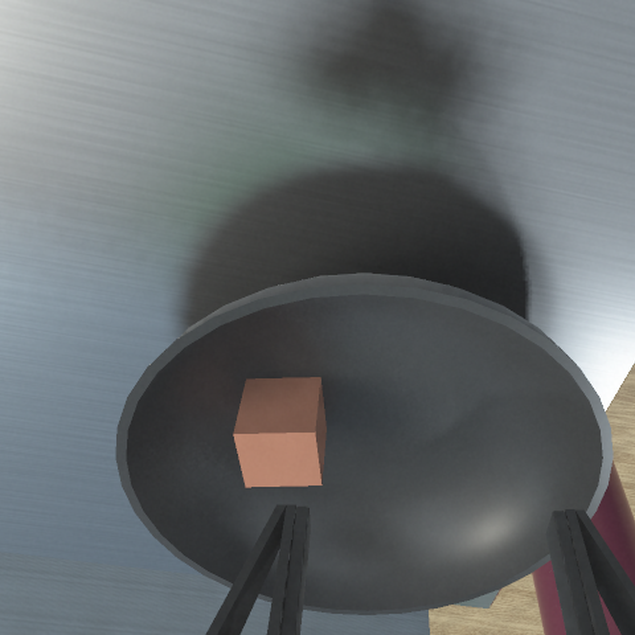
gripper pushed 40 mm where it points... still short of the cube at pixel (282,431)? yes
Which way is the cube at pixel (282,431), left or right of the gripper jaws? left
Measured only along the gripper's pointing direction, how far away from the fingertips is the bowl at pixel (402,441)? 91 mm
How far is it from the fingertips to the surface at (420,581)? 151 mm
